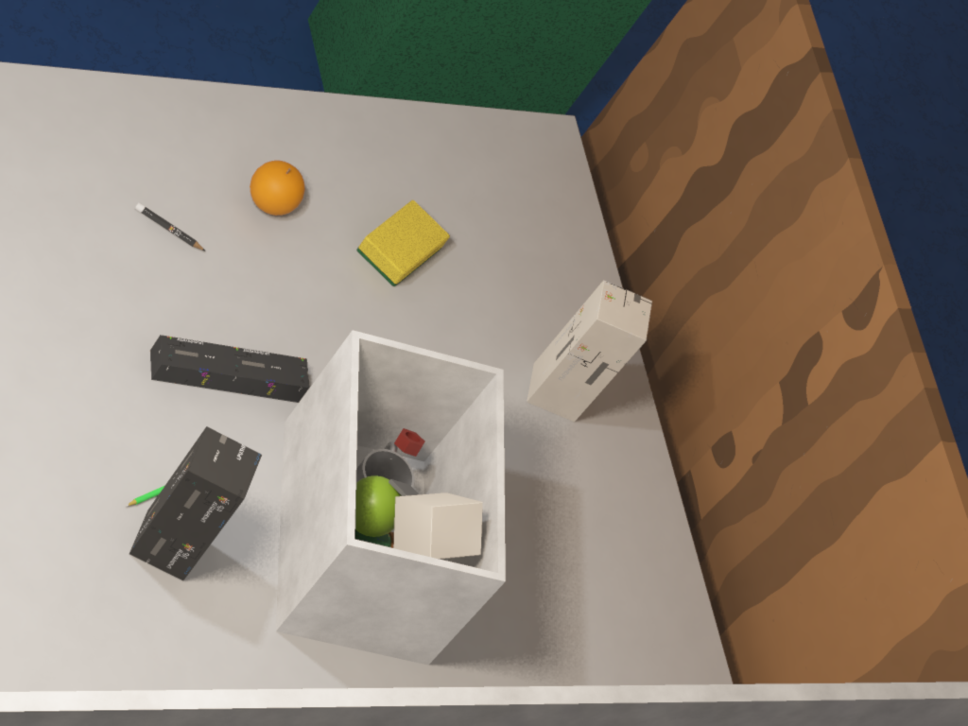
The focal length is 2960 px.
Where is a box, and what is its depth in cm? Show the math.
Position in the image: (590, 351)
Endpoints: (563, 329), (615, 373)
Size in the image = √((615 − 563)² + (373 − 329)²) = 68 px
Physical size ≈ 9.1 cm
Depth = focal length × physical size / size in the image = 2960 × 9.1 / 68 = 396.1 cm
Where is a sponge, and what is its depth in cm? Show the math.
Position in the image: (403, 243)
Endpoints: (383, 222), (423, 262)
Size in the image = √((423 − 383)² + (262 − 222)²) = 57 px
Physical size ≈ 7.5 cm
Depth = focal length × physical size / size in the image = 2960 × 7.5 / 57 = 389.5 cm
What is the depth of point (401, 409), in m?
3.676
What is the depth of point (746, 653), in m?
3.862
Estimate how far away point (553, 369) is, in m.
3.847
